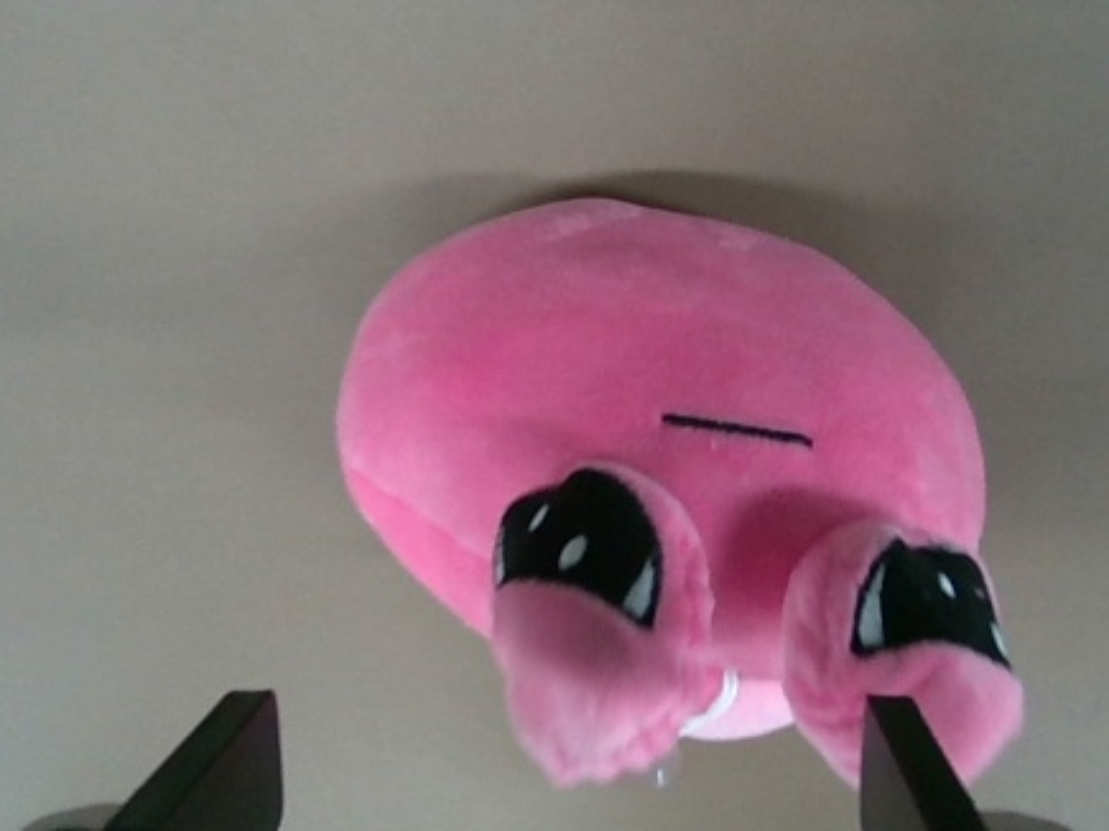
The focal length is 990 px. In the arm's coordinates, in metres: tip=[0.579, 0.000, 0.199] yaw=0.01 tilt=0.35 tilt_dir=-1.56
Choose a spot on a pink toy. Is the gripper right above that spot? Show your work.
Pink toy: at (651, 439)
Spot straight below the gripper: (572, 728)
Offset right in the picture ≈ 0.015 m
Offset up in the picture ≈ 0.018 m
Picture right, in the arm's axes = (cos(yaw), sin(yaw)) = (cos(0.01), sin(0.01)) = (1.000, 0.010)
Picture up, in the arm's axes = (-sin(yaw), cos(yaw)) = (-0.010, 1.000)
Move = offset right × picture right + offset up × picture up = 0.015 × (1.000, 0.010) + 0.018 × (-0.010, 1.000) = (0.015, 0.018) m
New position = tip + move = (0.579, 0.000) + (0.015, 0.018) = (0.594, 0.018) m
Distance to move = √(0.015² + 0.018²) = 0.023 m
Lined up (within 0.02 m)? 0.023 ≥ 0.02, so no
